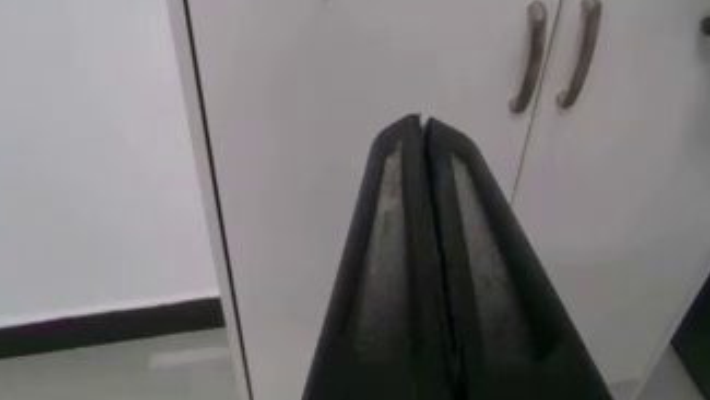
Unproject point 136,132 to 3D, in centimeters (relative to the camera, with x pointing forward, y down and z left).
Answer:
(91.5, -8.8, 27.9)

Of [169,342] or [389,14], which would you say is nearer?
[389,14]

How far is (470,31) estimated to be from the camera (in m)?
0.543

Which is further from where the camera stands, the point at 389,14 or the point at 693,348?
the point at 693,348

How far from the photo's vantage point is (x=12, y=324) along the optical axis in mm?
1144

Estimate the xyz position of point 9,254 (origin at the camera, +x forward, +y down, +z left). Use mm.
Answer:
(1035, 78, 497)

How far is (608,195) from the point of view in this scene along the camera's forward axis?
74.6 cm

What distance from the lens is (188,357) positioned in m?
1.196

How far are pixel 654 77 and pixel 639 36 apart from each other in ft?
0.195

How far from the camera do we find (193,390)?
3.814 feet

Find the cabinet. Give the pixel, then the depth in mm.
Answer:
(389,12), 512 mm

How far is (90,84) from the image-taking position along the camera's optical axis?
0.848m

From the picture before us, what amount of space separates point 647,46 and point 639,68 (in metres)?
0.024

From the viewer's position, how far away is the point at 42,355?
119.1 centimetres

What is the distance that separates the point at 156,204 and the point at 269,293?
1.068 feet

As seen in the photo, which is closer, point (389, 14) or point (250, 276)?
point (389, 14)

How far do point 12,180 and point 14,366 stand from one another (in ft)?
1.313

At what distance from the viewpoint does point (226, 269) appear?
2.339 feet
